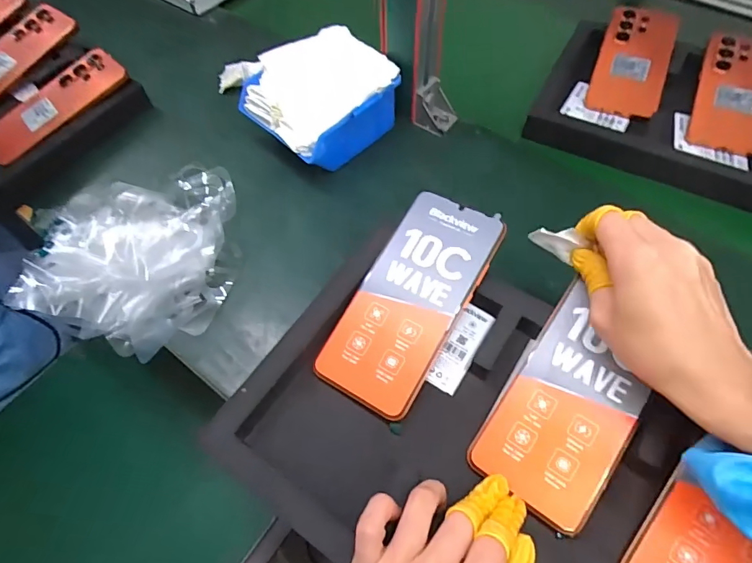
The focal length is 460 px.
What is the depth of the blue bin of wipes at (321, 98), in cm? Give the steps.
Edge pixels: (230, 63), (352, 158)
Actual span parallel to the image plane: about 16.8 cm
Span in the image = sqrt((352 - 230)^2 + (158 - 63)^2) = 155 px
Distance = focal length * actual span / span in the image = 460 * 16.8 / 155 = 49.9 cm
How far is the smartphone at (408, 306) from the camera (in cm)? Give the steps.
Edge pixels: (463, 206), (353, 398)
Actual span parallel to the image plane: about 16.5 cm
Span in the image = sqrt((463 - 353)^2 + (398 - 206)^2) = 221 px
Distance = focal length * actual span / span in the image = 460 * 16.5 / 221 = 34.3 cm
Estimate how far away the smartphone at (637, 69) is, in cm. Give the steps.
Edge pixels: (646, 8), (619, 115)
Actual span parallel to the image plane: about 13.2 cm
Span in the image = sqrt((646 - 619)^2 + (115 - 8)^2) = 110 px
Distance = focal length * actual span / span in the image = 460 * 13.2 / 110 = 55.2 cm
